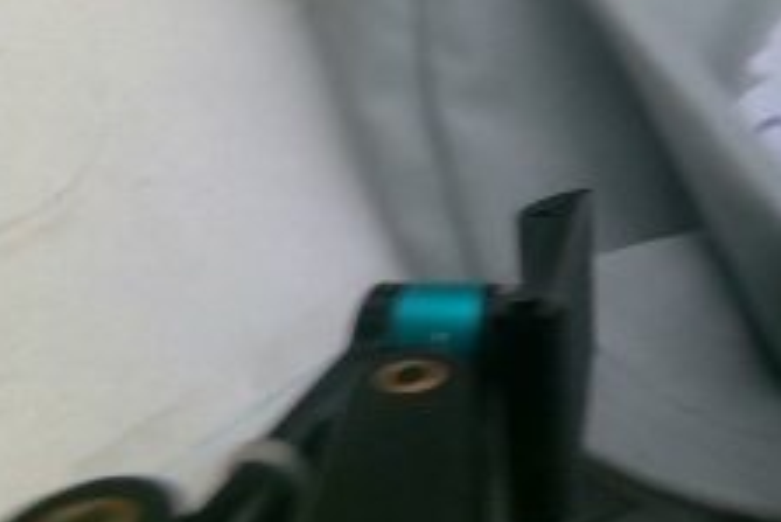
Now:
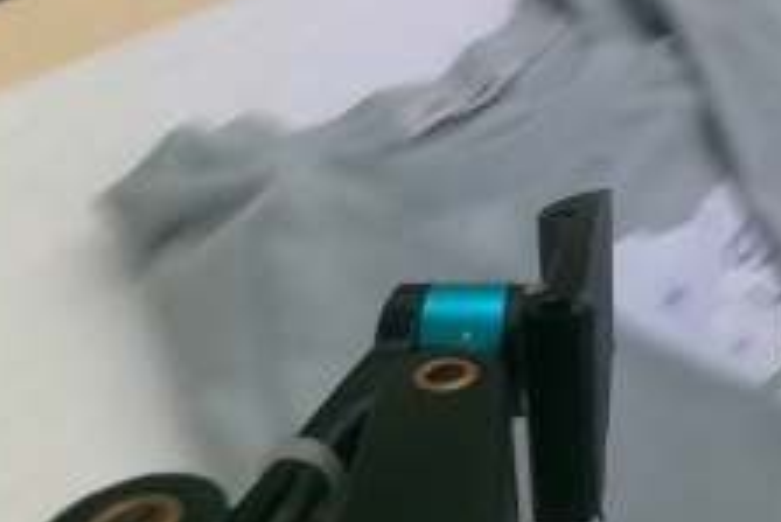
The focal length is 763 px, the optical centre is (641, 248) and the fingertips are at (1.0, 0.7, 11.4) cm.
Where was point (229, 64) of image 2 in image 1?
out of view
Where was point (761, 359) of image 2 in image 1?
out of view
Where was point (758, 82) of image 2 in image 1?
out of view
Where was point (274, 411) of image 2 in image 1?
[430, 109]
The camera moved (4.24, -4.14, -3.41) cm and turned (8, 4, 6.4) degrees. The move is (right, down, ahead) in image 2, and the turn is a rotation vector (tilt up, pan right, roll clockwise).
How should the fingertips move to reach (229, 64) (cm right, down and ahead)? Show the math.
In image 1: out of view, so can't triangulate
Depth by eye ≈ 28.8 cm
Right of the camera ≈ -15.7 cm
Down from the camera ≈ -7.0 cm
Offset = (right, down, depth) − fingertips = (-15.7, -7.0, 28.8) − (1.0, 0.7, 11.4) = (-16.7, -7.7, 17.4) cm
Between the fingers? no
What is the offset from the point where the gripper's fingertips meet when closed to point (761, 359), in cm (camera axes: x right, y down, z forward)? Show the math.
In image 1: out of view, so can't triangulate
Depth by eye ≈ 22.8 cm
Right of the camera = (x − centre x) × depth ÷ focal length = (761 − 641) × 22.8 ÷ 763 = 3.6 cm
Down from the camera = (y − centre y) × depth ÷ focal length = (359 − 248) × 22.8 ÷ 763 = 3.3 cm
Offset = (right, down, depth) − fingertips = (3.6, 3.3, 22.8) − (1.0, 0.7, 11.4) = (2.6, 2.6, 11.4) cm
Between the fingers? no
